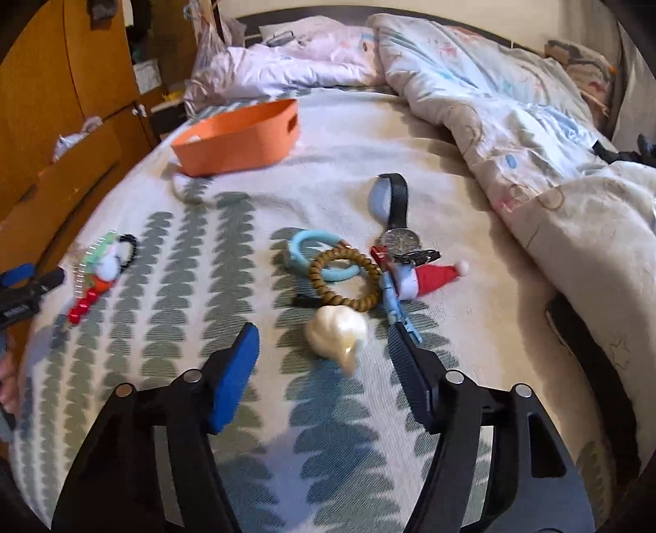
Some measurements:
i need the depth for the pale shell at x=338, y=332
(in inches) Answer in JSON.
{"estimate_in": 5.1}
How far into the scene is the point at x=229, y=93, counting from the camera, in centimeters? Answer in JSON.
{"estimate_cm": 63.7}
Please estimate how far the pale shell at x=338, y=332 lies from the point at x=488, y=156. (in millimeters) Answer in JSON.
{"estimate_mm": 296}
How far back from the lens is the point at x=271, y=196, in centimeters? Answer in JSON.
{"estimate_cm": 26.0}
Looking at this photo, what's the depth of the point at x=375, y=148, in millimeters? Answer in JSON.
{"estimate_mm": 335}
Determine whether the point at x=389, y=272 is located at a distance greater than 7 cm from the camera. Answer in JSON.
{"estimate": true}
